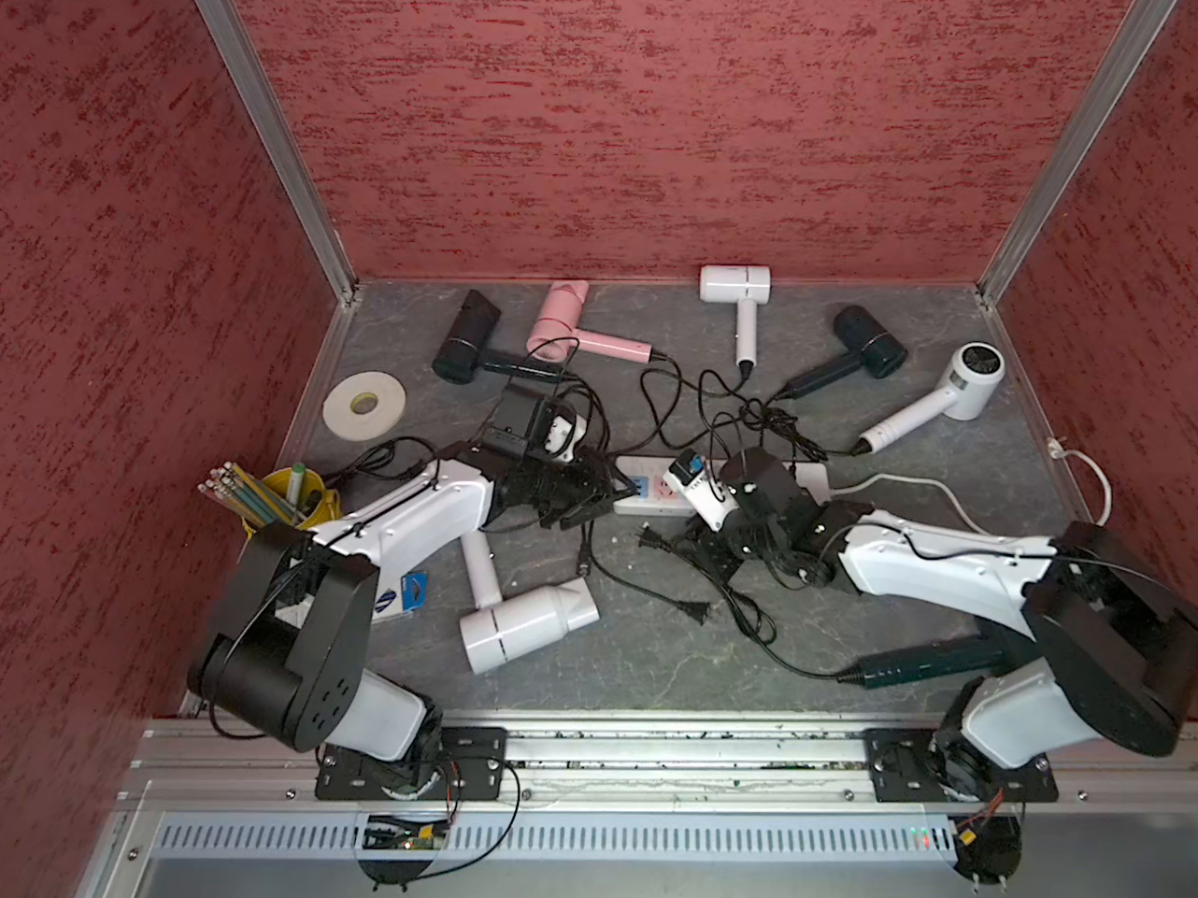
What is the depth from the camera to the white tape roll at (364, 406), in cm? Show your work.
Edge pixels: (325, 406), (404, 406)
Actual span ≈ 12.2 cm
Span in pixels = 404 - 325 = 79 px
Focal length ≈ 680 px
Depth = focal length × actual span / span in pixels = 680 × 12.2 / 79 = 105.0 cm
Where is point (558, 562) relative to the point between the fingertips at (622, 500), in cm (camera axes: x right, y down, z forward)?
-8.7, 8.9, 3.0
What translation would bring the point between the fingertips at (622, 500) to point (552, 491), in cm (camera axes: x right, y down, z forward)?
-7.7, -3.4, -10.6
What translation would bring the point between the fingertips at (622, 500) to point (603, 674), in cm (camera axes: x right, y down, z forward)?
-2.2, 19.8, -5.3
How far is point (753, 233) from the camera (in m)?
1.174
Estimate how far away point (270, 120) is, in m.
0.982
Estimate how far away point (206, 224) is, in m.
0.880
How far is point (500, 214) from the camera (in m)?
1.149
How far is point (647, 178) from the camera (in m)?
1.082
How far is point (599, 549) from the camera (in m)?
0.917
